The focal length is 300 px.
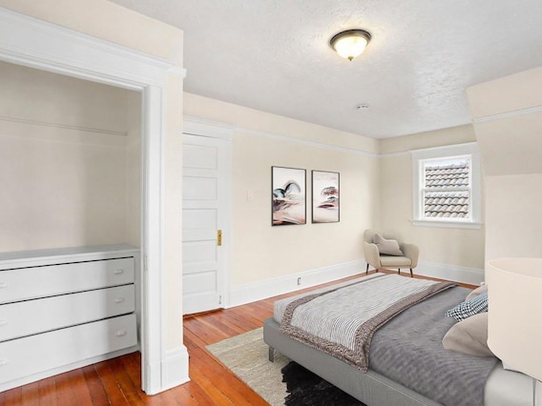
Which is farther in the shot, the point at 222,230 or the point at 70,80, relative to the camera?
the point at 222,230

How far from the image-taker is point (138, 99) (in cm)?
291

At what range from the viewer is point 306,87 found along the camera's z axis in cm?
343

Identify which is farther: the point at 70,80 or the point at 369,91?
the point at 369,91

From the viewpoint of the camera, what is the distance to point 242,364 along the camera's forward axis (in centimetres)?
250

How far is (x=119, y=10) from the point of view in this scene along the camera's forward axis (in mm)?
2003

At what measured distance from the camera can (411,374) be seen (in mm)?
1692

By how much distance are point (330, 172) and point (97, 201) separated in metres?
3.63

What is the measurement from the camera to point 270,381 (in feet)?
7.41

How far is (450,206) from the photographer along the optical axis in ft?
17.5

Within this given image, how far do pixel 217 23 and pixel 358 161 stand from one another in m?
4.19

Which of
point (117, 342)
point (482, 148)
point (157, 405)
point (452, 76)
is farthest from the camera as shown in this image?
point (482, 148)

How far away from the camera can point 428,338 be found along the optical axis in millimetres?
1853

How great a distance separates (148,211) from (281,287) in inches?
113

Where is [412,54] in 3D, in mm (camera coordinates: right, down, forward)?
(1235, -1299, 2695)

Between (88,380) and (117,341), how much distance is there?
0.37 m

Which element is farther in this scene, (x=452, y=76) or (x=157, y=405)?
(x=452, y=76)

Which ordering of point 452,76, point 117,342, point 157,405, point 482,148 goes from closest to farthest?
1. point 157,405
2. point 117,342
3. point 452,76
4. point 482,148

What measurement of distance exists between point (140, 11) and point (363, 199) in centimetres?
488

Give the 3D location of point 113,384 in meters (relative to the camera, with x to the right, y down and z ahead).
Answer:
(-1.18, 1.36, 2.21)

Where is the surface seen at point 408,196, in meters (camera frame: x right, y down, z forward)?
(2.60, -0.12, 5.82)

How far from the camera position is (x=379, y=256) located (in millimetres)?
5096

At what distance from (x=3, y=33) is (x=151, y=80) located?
0.80 m
